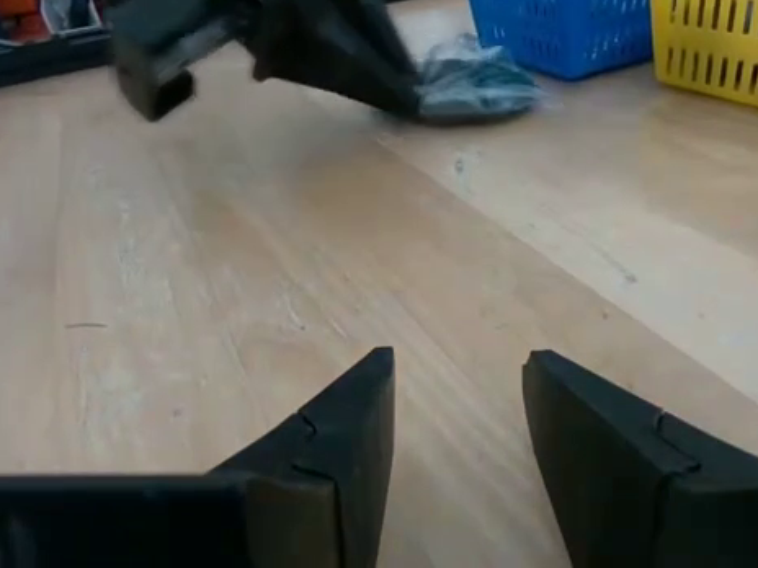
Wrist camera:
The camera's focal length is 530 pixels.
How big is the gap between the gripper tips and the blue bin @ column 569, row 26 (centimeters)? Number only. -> 22.3
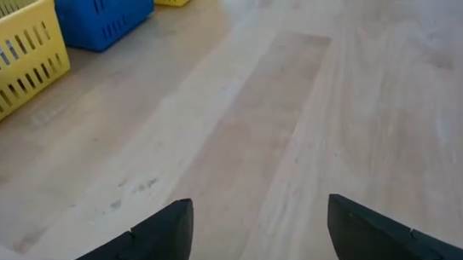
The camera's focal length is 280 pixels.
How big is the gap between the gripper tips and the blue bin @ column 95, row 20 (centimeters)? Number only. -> 21.5
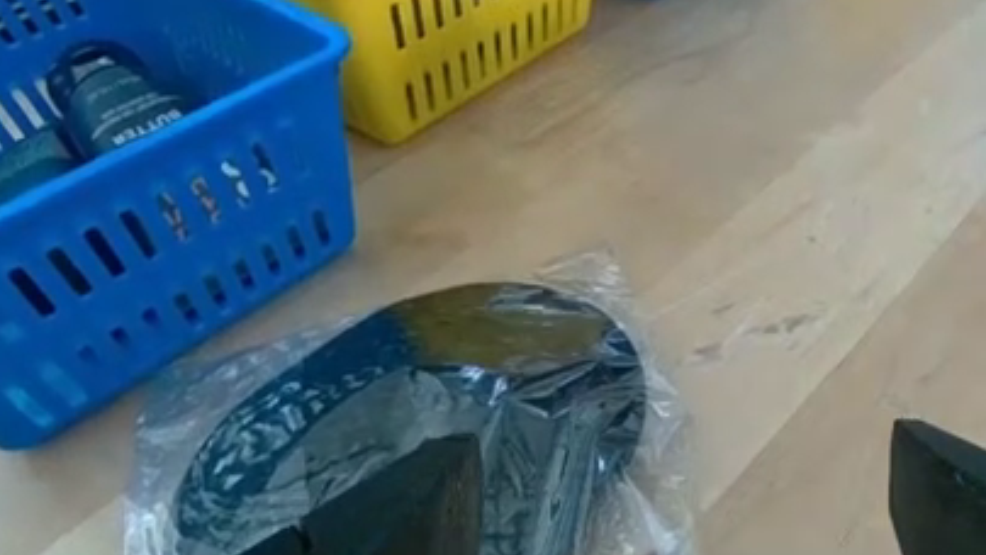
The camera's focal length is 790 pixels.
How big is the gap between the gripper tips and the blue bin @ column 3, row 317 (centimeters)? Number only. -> 13.1
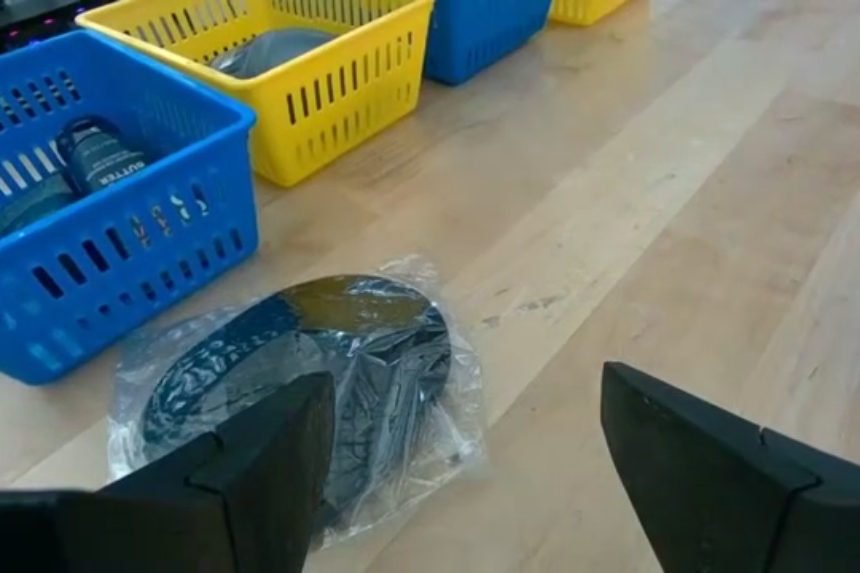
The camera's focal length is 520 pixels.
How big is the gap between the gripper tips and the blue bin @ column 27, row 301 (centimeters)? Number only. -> 12.8
